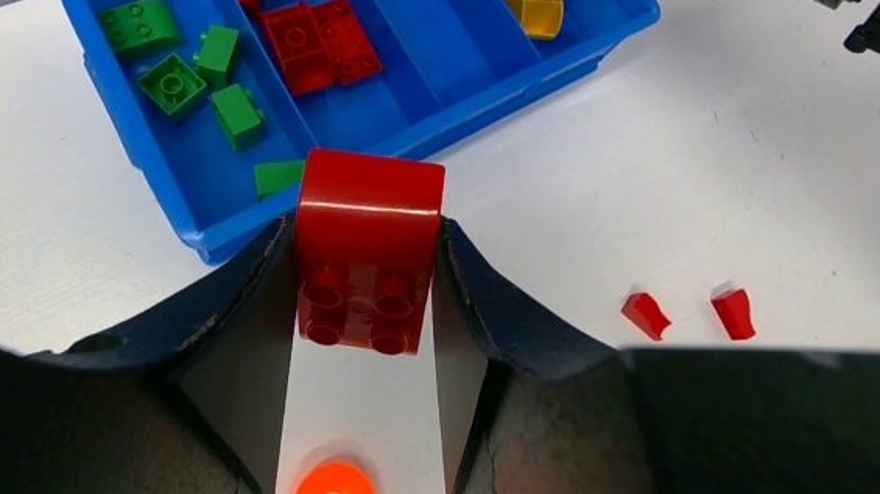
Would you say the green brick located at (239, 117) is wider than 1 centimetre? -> yes
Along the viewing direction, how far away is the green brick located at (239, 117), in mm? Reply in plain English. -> Looking through the camera, the green brick located at (239, 117) is about 381 millimetres away.
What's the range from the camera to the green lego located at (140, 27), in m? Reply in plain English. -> Relative to the camera, the green lego located at (140, 27) sits at a depth of 0.400 metres.
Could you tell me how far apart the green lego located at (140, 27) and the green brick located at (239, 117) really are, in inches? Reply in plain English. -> distance from the green lego located at (140, 27) to the green brick located at (239, 117) is roughly 3.7 inches
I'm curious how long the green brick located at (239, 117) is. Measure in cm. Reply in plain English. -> The estimate for the length of the green brick located at (239, 117) is 4.0 centimetres.
